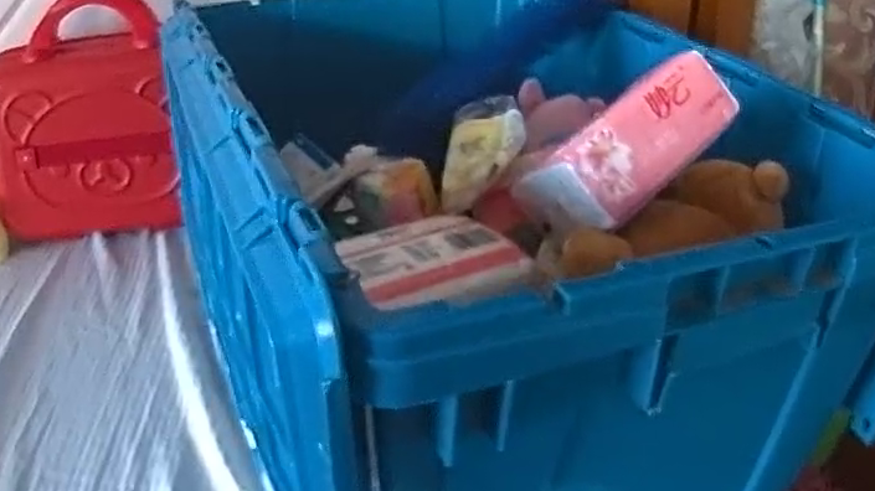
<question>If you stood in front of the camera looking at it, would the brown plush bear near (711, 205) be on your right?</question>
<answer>no</answer>
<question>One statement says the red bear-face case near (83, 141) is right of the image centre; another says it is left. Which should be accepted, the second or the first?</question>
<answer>the second</answer>
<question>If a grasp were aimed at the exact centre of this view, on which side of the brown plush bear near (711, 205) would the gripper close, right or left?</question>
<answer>left</answer>
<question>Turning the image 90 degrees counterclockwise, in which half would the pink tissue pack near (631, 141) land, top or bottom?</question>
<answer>top</answer>
